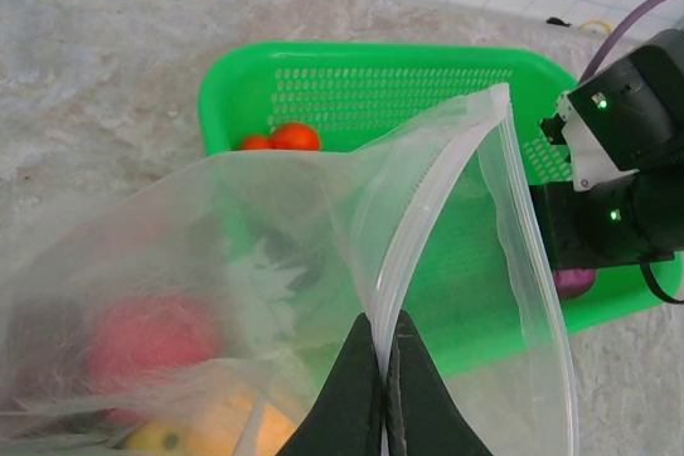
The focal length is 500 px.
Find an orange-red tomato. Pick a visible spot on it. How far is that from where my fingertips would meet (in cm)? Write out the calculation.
Where the fingertips would meet: pixel (383, 337), depth ≈ 9.6 cm
Orange-red tomato: pixel (292, 136), depth ≈ 40.7 cm
Ahead = object depth - fingertip depth = 40.7 - 9.6 = 31.1 cm
Right of the fingertips ≈ -7.0 cm
Down from the fingertips ≈ -5.8 cm
Distance = √(ahead² + right² + down²) = √(31.1² + (-7.0)² + (-5.8)²) = 32.4 cm
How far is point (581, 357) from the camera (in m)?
0.44
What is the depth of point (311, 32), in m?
0.55
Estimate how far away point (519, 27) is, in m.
0.71
